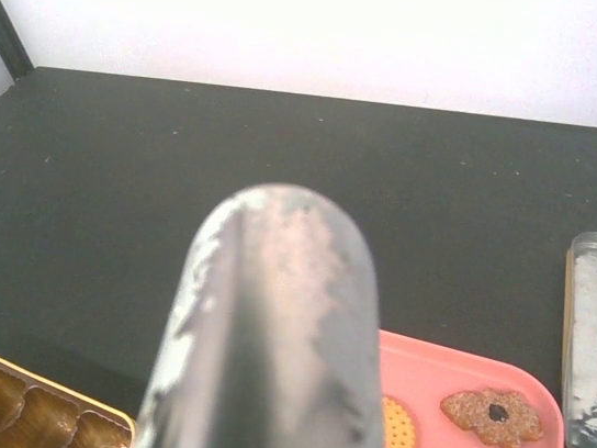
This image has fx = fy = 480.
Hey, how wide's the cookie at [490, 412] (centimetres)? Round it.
3
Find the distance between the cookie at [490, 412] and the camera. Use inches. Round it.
11
